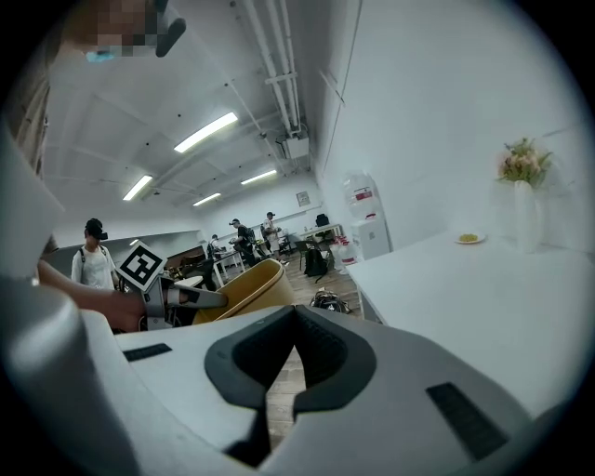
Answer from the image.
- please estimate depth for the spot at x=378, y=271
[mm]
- Around 459 mm.
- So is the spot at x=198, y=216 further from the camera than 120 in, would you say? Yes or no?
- yes
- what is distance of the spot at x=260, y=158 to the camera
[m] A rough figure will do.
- Roughly 4.11 m.
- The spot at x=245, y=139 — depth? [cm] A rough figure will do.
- 305 cm, roughly.
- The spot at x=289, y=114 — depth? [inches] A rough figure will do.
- The depth is 81 in.
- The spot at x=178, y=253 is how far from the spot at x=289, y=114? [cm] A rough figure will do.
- My estimate is 594 cm.
